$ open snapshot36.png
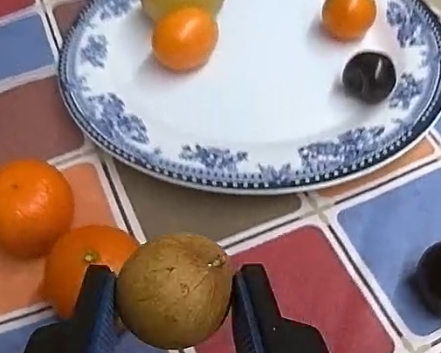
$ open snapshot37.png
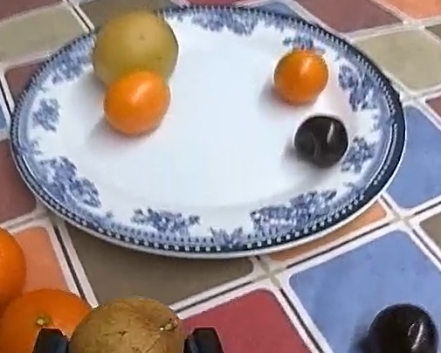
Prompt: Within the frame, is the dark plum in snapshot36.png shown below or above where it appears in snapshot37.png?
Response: Above

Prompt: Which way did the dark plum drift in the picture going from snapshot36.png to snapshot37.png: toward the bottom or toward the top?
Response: Toward the bottom

